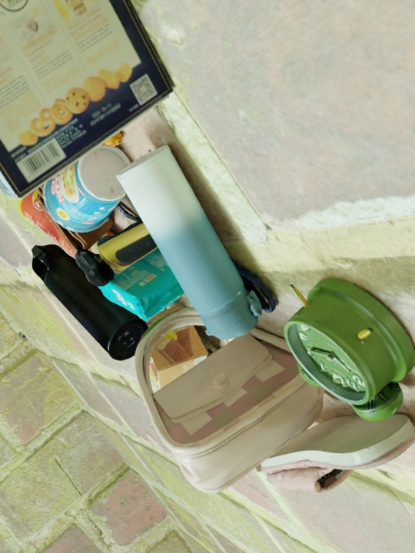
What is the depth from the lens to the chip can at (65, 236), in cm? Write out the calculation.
Opposite edges: (19, 200), (105, 234)
Real size across the line of sight ≈ 14.4 cm
Size in pixels = √((105 − 19)² + (234 − 200)²) = 92 px
Focal length ≈ 710 px
Distance from the camera = focal length × real size ÷ size in pixels = 710 × 14.4 ÷ 92 = 111.1 cm
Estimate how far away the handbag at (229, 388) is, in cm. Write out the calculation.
Opposite edges: (163, 317), (271, 456)
Real size across the line of sight ≈ 21.4 cm
Size in pixels = √((271 − 163)² + (456 − 317)²) = 176 px
Distance from the camera = focal length × real size ÷ size in pixels = 710 × 21.4 ÷ 176 = 86.3 cm
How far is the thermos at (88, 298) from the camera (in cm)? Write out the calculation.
Opposite edges: (34, 246), (136, 348)
Real size across the line of sight ≈ 21.4 cm
Size in pixels = √((136 − 34)² + (348 − 246)²) = 144 px
Distance from the camera = focal length × real size ÷ size in pixels = 710 × 21.4 ÷ 144 = 105.5 cm
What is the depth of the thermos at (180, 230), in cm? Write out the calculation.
Opposite edges: (140, 157), (243, 335)
Real size across the line of sight ≈ 22.2 cm
Size in pixels = √((243 − 140)² + (335 − 157)²) = 206 px
Distance from the camera = focal length × real size ÷ size in pixels = 710 × 22.2 ÷ 206 = 76.5 cm
